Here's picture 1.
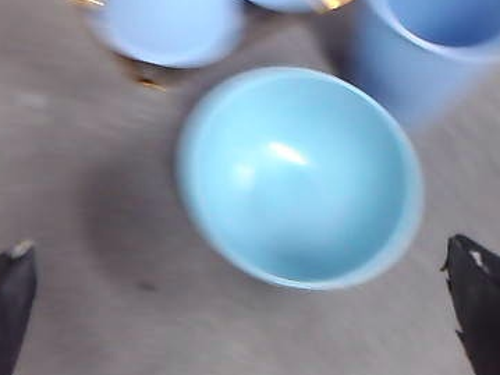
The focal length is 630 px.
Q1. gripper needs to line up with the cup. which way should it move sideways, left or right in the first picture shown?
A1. Right.

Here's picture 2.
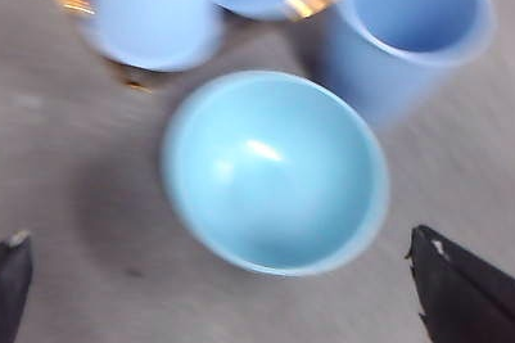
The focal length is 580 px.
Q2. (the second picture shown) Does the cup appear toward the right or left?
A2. Right.

